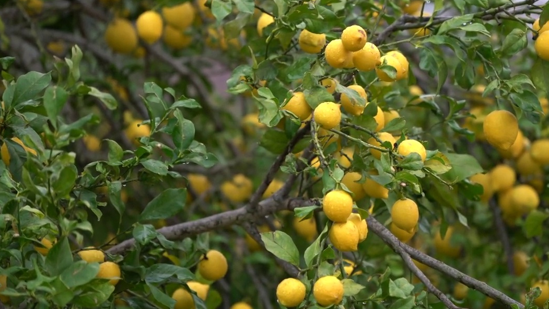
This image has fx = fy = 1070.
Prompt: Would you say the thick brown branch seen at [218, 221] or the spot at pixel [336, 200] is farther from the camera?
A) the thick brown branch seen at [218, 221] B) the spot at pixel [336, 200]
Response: A)

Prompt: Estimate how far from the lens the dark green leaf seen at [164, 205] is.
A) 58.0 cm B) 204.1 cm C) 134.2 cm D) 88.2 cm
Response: B)

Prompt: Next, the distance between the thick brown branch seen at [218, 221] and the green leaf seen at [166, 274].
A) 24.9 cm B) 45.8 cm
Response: A)

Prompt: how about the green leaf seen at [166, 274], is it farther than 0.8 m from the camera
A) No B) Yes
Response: B)

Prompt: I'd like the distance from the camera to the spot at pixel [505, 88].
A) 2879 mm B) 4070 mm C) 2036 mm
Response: C)

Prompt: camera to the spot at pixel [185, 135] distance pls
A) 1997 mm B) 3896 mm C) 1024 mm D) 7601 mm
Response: A)

